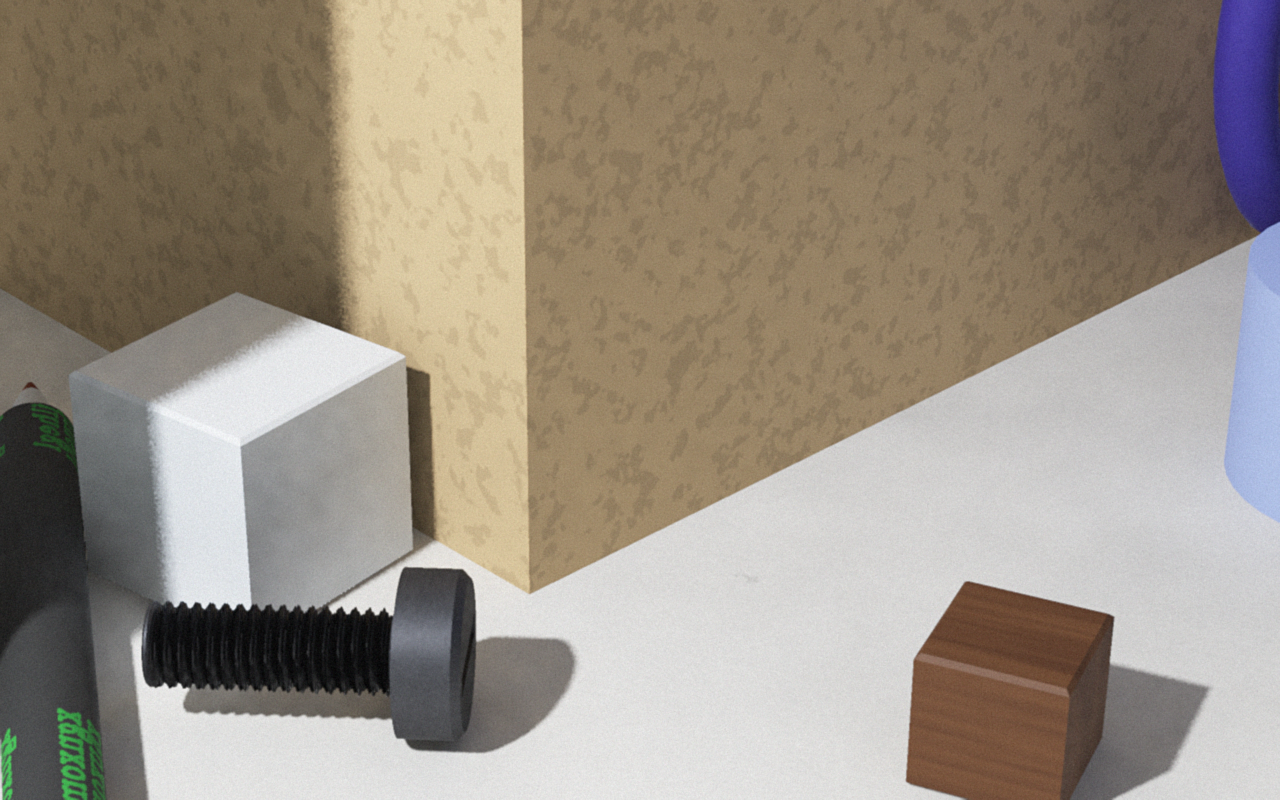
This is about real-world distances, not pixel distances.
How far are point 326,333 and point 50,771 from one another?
0.09 m

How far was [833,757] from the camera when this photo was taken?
0.37m

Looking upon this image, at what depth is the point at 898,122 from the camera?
1.392 ft

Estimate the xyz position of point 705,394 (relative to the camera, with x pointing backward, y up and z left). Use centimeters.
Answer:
(-41.4, 0.1, -1.0)

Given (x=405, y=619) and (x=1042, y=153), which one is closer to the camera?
(x=405, y=619)

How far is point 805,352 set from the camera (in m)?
0.43

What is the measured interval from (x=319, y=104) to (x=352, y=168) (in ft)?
0.03

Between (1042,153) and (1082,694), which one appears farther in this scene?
(1042,153)

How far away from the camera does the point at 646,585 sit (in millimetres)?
404

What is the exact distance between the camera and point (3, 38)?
1.509 feet

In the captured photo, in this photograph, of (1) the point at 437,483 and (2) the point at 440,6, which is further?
(1) the point at 437,483

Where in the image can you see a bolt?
[333, 650]

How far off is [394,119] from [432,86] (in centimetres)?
1.1

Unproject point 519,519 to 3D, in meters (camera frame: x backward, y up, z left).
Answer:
(-0.397, -0.017, 0.017)

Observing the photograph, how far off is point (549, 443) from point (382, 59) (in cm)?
5.9

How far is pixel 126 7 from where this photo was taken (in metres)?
0.43

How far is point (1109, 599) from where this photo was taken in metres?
0.40

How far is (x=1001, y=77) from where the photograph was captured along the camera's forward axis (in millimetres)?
439
